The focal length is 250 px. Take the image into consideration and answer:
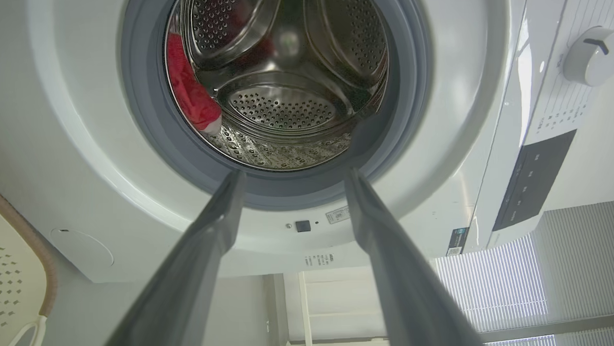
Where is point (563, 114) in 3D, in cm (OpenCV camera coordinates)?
(30.4, -6.9, 29.3)

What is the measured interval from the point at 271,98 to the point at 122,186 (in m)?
0.443

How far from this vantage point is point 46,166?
1.051ft

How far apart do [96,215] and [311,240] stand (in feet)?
1.104

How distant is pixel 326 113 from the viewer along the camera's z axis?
71.7 centimetres

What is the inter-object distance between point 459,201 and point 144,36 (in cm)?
43.4

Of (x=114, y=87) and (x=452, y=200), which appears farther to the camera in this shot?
(x=452, y=200)

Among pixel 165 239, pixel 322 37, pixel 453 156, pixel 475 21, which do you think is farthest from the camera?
pixel 322 37

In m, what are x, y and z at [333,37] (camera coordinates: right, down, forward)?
(0.063, -0.321, 0.589)

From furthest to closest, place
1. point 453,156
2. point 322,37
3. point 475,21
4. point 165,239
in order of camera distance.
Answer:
point 322,37
point 165,239
point 453,156
point 475,21

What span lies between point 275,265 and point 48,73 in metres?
0.400

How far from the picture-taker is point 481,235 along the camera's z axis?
1.307 feet

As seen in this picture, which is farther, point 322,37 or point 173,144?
point 322,37

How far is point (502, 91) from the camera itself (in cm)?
26.7

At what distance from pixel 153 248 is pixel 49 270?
13.2 centimetres

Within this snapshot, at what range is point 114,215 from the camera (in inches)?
14.67

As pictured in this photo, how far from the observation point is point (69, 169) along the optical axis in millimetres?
322

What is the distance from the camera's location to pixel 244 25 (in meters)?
0.583

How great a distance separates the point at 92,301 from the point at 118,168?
1.251 feet

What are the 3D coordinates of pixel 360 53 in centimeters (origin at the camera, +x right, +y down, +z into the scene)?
(12.9, -29.1, 60.7)

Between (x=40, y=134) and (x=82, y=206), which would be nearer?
(x=40, y=134)

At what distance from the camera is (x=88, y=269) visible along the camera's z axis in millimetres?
463

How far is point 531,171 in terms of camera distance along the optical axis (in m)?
0.338
